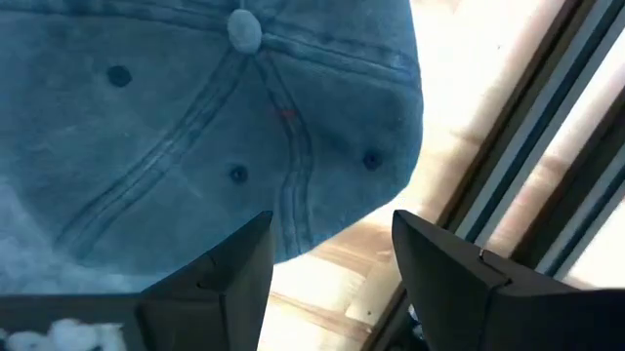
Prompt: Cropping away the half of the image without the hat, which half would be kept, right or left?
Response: left

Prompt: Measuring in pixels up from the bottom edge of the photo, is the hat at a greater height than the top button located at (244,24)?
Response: no

